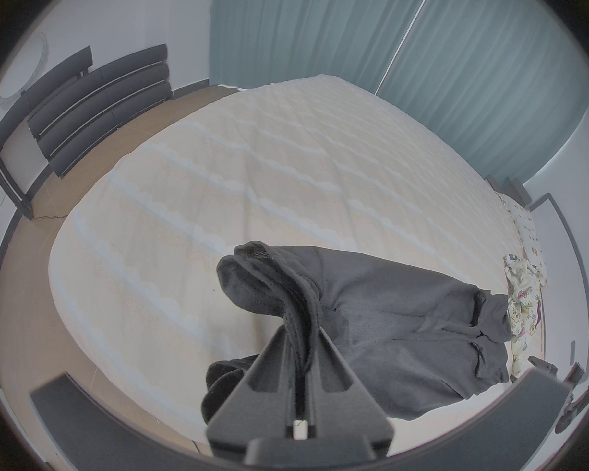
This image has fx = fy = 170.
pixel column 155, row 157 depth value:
7 inches
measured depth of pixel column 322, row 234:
8 inches
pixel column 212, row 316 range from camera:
5 inches
